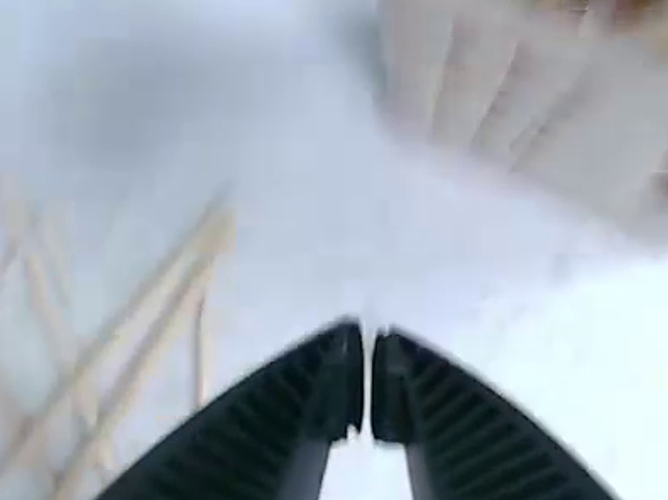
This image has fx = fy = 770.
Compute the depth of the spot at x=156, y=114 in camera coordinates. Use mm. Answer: 312 mm
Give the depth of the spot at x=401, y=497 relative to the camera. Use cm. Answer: 28.8 cm
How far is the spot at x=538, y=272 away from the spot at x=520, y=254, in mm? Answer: 10 mm
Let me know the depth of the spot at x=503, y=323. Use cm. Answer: 29.1 cm
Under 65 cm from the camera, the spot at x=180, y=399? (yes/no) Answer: Yes
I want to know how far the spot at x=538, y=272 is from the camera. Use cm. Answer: 29.2 cm
